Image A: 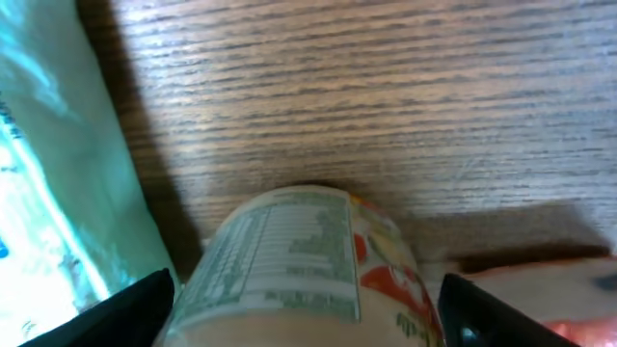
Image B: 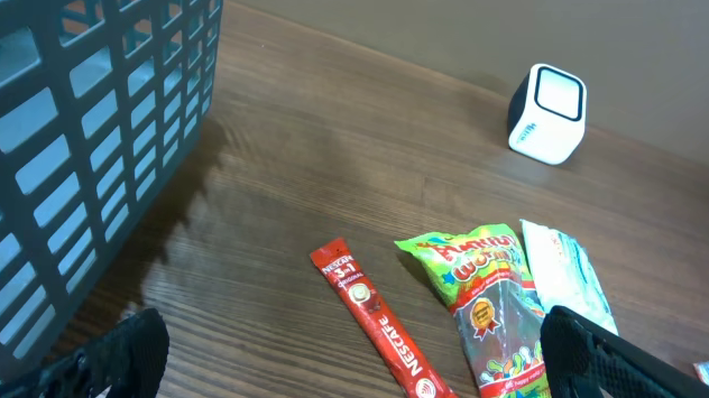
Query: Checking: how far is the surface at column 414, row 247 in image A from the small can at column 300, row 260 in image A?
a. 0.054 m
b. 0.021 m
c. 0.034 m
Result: a
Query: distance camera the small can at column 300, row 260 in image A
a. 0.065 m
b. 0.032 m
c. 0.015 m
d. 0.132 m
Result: a
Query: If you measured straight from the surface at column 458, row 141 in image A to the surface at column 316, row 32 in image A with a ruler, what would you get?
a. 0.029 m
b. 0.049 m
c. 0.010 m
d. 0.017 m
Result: b
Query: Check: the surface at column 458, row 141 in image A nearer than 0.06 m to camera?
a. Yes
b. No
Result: b
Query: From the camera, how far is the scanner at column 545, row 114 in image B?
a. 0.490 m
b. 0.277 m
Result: a
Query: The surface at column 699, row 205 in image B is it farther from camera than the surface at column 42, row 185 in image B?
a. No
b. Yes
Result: b
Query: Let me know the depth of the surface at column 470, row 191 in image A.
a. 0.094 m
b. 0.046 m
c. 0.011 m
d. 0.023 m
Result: a
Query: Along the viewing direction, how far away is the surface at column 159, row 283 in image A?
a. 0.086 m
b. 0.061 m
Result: a
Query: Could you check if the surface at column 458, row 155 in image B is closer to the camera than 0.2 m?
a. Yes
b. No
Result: b
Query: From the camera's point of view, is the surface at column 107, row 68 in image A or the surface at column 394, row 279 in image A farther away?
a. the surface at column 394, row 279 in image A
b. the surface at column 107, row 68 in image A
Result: b
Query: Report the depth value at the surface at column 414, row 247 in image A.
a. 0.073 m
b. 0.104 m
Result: b
